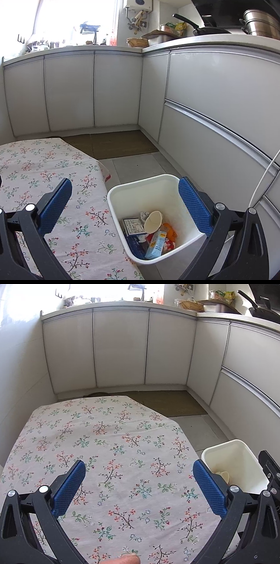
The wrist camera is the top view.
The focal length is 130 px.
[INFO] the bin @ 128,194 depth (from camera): 36.0 centimetres.
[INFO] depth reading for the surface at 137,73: 102.4 centimetres.
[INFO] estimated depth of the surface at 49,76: 75.1 centimetres.
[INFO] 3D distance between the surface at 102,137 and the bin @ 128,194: 82.9 centimetres.
